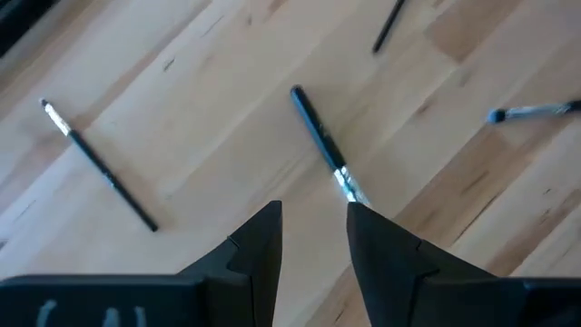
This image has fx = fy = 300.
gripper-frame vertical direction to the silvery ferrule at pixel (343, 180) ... down
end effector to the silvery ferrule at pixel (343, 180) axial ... 0.108 m
